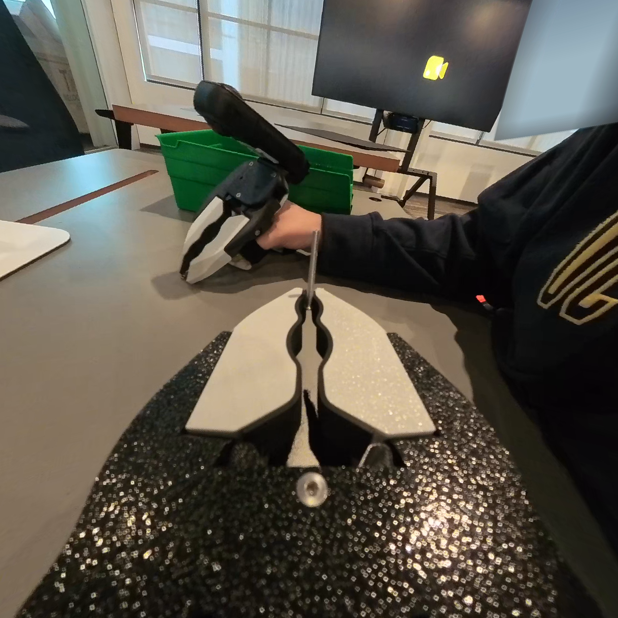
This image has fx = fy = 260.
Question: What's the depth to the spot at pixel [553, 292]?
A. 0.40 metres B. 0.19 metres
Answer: B.

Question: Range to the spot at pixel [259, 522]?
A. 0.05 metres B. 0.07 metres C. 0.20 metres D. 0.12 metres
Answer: A.

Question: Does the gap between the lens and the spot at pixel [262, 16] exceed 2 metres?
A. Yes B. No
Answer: A.

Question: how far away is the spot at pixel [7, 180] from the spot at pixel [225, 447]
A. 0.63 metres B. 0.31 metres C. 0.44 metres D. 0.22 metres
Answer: A.

